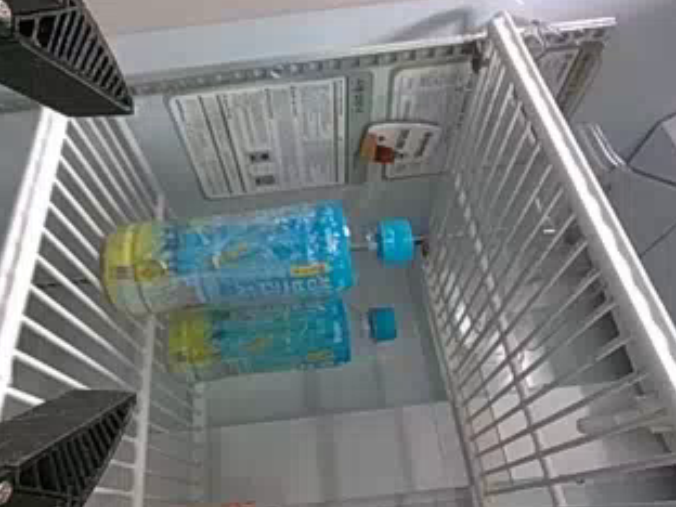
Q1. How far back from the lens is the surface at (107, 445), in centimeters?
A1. 15.2 cm

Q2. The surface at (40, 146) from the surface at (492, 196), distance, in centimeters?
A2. 31.1 cm

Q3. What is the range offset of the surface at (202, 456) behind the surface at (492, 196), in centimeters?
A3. 10.3 cm

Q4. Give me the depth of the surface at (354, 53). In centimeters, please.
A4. 34.2 cm

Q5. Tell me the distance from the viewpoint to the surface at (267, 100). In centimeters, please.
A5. 37.3 cm

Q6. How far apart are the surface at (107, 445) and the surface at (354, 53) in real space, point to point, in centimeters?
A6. 29.7 cm

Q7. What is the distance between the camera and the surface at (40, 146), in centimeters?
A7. 24.7 cm

